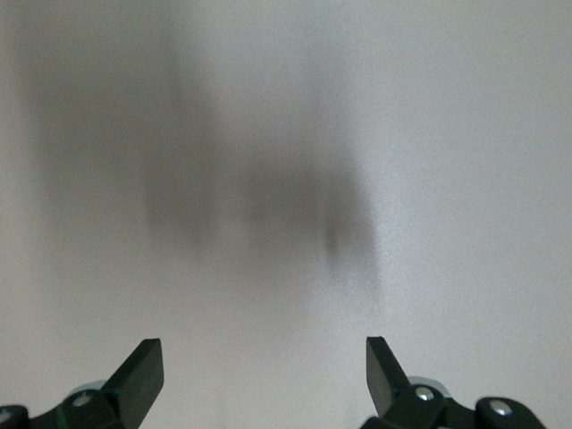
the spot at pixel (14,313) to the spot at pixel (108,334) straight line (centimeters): 7.9
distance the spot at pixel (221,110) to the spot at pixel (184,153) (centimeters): 4.0
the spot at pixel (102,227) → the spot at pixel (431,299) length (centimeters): 24.3
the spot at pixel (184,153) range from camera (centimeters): 24.5
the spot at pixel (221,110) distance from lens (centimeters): 24.0
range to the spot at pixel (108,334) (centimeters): 26.4
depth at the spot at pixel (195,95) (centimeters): 24.1
